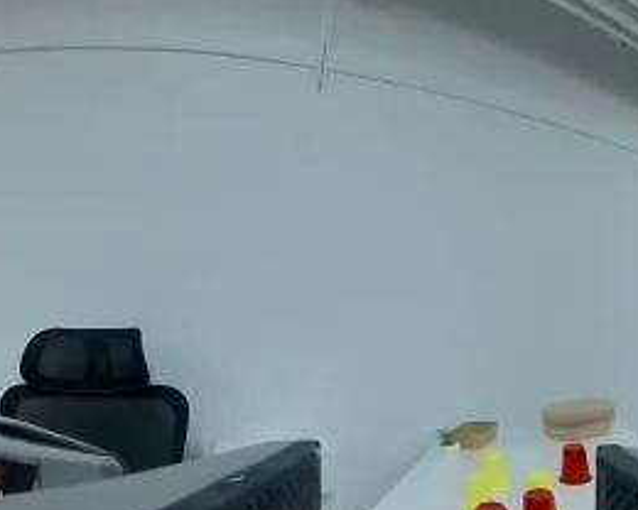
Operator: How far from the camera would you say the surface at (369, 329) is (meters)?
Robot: 1.262 m from the camera.
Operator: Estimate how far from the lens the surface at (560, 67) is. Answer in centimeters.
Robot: Somewhere near 182.6 cm.
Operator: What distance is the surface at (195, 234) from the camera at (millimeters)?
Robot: 1257 mm from the camera.
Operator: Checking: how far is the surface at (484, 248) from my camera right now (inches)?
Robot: It's roughly 55.4 in from the lens.
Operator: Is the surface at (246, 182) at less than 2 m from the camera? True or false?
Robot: true
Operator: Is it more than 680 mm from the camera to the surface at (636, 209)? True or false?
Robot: true
